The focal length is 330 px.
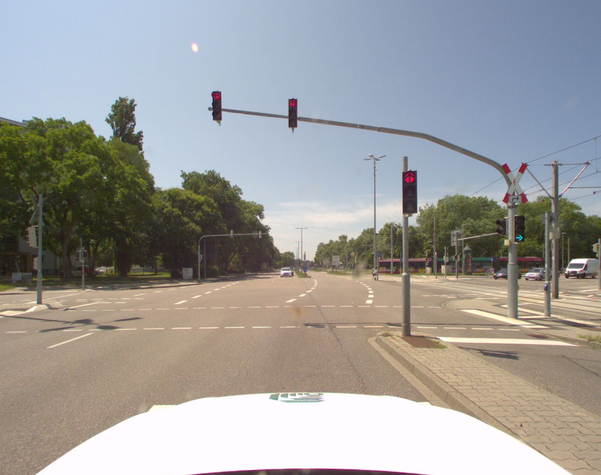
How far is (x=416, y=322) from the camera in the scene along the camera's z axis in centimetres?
903

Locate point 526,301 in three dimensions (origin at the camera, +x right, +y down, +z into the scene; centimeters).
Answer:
(1098, 309, 1626)

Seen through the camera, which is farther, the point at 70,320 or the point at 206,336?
the point at 70,320

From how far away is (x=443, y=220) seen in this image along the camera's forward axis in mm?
79968

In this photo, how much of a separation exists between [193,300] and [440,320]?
35.9ft

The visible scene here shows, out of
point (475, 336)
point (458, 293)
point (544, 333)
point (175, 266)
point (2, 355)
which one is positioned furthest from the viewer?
point (175, 266)

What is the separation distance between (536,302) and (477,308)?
211 inches

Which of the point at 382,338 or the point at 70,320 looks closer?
the point at 382,338

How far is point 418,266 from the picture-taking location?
6981cm

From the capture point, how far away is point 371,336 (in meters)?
7.01

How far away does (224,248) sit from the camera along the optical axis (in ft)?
213

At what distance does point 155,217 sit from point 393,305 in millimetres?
31802

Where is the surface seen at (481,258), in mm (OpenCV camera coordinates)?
(35655, 4360, 66393)

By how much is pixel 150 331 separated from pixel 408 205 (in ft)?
21.4

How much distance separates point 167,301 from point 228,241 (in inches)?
1933

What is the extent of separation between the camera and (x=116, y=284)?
106ft

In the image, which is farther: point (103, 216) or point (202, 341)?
point (103, 216)

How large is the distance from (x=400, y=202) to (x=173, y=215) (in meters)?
36.0

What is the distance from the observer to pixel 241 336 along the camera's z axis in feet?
23.4

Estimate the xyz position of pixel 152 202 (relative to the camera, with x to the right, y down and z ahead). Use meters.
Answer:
(-17.49, -4.05, 39.24)

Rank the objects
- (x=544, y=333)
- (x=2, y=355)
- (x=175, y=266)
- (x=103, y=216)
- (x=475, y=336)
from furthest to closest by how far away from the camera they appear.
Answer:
(x=175, y=266) > (x=103, y=216) > (x=544, y=333) > (x=475, y=336) > (x=2, y=355)

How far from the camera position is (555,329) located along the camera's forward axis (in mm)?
8419

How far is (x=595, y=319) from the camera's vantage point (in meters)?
10.6
